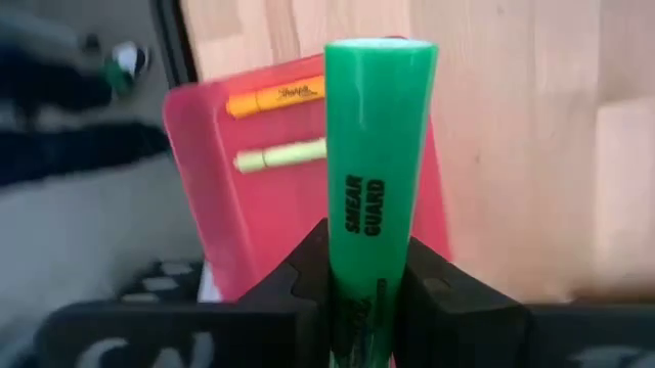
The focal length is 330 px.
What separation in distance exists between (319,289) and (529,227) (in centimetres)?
27.9

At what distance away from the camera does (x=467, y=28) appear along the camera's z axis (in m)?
0.259

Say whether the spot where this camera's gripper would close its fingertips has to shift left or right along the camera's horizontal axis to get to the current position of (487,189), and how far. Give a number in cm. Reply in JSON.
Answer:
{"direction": "right", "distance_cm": 12.5}

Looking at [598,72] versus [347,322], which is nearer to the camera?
[347,322]

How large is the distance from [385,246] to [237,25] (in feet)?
0.906

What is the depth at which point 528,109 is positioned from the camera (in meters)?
0.262

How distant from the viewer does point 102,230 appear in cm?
124.1

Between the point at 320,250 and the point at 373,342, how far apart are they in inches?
0.95

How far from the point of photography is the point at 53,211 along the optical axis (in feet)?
4.138

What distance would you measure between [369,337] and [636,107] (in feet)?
1.015

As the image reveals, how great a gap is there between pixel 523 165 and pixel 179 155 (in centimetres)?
26.8

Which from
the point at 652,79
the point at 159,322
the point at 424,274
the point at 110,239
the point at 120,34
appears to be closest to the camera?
the point at 159,322

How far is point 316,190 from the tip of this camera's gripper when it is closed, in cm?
18.8

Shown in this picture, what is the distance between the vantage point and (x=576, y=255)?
28.1 centimetres

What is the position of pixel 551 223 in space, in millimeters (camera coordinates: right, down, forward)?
(189, 35, 277)

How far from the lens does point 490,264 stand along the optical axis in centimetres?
29.3

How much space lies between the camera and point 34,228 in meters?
1.289

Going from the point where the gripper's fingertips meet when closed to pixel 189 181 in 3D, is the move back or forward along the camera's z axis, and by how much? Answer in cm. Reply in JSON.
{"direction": "forward", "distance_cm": 13.8}

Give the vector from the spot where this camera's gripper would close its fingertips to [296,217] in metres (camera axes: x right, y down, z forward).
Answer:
(-0.038, 0.014, 0.192)

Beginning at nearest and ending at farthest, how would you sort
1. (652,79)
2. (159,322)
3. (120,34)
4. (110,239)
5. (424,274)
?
(159,322)
(424,274)
(652,79)
(120,34)
(110,239)

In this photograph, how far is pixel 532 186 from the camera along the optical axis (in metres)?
0.273

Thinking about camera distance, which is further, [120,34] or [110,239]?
[110,239]

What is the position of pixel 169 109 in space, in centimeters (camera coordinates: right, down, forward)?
(-10.9, -5.0, 22.9)

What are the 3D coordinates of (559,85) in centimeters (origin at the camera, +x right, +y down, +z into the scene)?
(18.3, -7.6, 25.8)

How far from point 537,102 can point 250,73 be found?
0.770ft

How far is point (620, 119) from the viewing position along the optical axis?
259 mm

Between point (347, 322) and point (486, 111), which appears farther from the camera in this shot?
point (486, 111)
